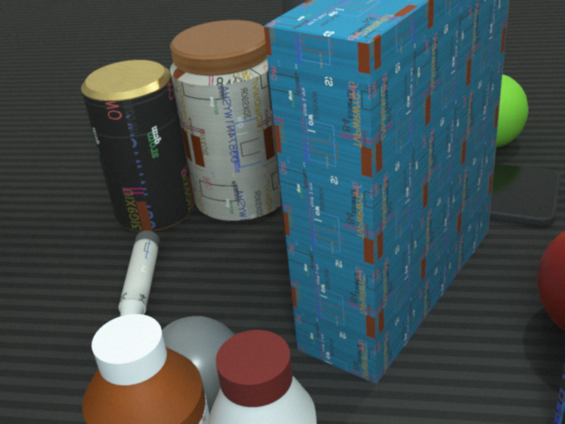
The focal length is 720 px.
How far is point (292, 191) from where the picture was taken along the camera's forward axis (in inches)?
14.98

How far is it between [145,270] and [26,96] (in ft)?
1.333

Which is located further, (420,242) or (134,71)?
(134,71)

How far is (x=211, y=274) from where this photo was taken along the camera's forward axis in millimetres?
524

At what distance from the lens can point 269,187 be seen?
56.1 cm

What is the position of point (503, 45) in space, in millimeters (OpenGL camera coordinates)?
(138, 104, -450)

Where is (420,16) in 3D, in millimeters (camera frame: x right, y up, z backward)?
(65, 92, -340)

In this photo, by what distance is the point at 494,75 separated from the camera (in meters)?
0.451

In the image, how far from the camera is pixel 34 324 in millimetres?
496

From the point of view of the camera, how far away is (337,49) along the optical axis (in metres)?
0.317

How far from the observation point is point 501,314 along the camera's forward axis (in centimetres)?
46.4

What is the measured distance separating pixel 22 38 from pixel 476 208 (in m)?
0.731

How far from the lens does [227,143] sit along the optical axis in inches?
20.81

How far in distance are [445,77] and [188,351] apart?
0.201 meters

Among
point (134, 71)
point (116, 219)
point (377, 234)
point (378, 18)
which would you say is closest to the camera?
point (378, 18)

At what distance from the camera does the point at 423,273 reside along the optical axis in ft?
1.444

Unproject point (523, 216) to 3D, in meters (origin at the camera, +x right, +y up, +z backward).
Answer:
(0.180, -0.003, -0.536)

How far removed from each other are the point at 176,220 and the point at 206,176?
48 mm

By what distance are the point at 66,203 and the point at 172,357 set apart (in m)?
0.336

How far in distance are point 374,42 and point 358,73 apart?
0.015 metres

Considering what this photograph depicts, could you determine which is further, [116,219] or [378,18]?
[116,219]

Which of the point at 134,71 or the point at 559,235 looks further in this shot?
the point at 134,71

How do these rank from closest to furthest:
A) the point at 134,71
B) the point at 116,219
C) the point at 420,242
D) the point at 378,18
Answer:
the point at 378,18
the point at 420,242
the point at 134,71
the point at 116,219
